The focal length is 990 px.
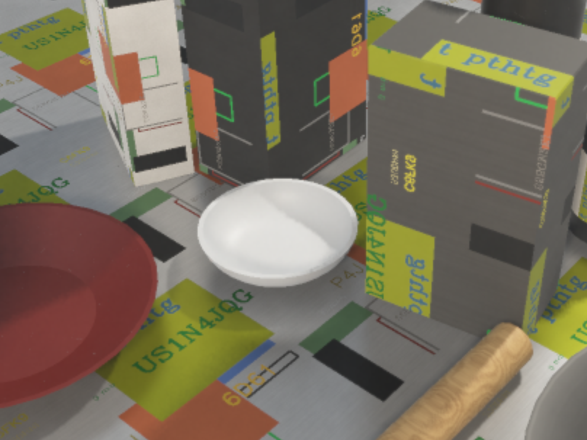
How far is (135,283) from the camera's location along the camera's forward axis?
555 millimetres

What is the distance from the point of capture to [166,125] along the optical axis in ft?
2.080

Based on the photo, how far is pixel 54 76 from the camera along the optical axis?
30.26 inches

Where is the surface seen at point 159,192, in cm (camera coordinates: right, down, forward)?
(-8.6, -1.8, 64.9)

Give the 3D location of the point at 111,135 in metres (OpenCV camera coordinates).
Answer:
(-0.125, -0.059, 0.702)

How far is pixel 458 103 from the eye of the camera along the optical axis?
455mm

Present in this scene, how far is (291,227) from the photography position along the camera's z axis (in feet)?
1.998

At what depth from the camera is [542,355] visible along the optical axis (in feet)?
1.710

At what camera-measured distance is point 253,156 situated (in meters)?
0.618

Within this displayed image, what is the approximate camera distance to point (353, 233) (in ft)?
1.875
